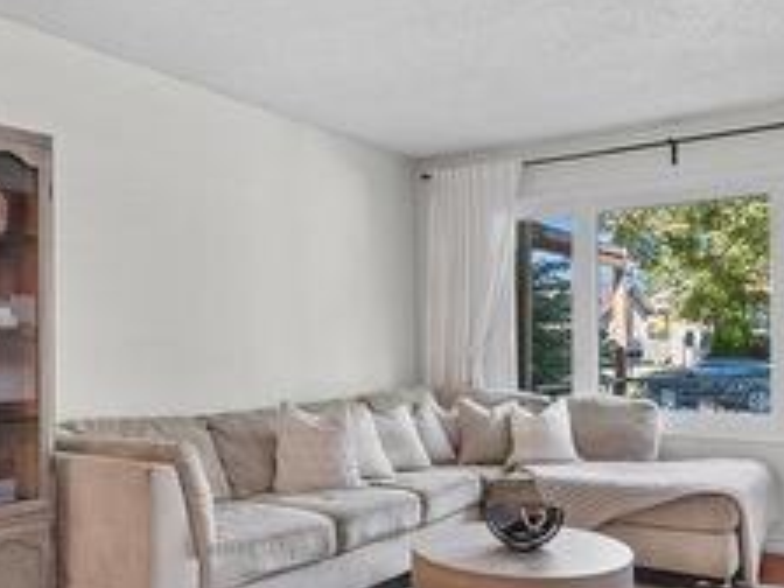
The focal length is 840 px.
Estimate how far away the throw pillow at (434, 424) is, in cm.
499.2
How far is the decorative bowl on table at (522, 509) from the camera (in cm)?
301.8
